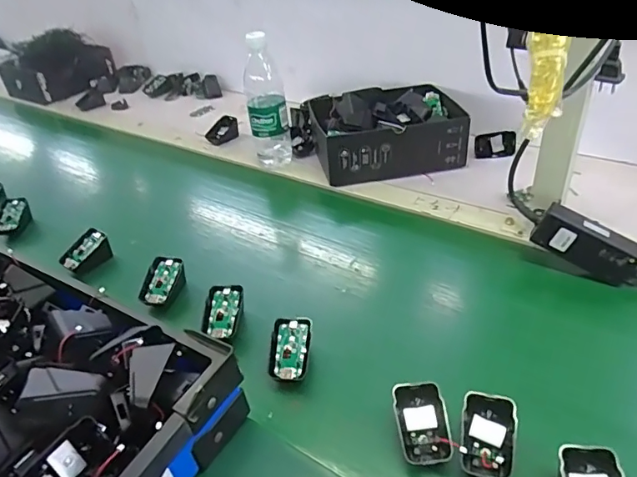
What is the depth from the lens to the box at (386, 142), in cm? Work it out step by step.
Opposite edges: (314, 143), (471, 120)
Real size across the line of sight ≈ 28.0 cm
Size in pixels = √((471 − 314)² + (143 − 120)²) = 159 px
Focal length ≈ 490 px
Depth = focal length × real size ÷ size in pixels = 490 × 28.0 ÷ 159 = 86.3 cm
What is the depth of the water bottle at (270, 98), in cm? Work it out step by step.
Opposite edges: (252, 31), (277, 167)
Real size across the line of sight ≈ 23.7 cm
Size in pixels = √((277 − 252)² + (167 − 31)²) = 138 px
Depth = focal length × real size ÷ size in pixels = 490 × 23.7 ÷ 138 = 84.2 cm
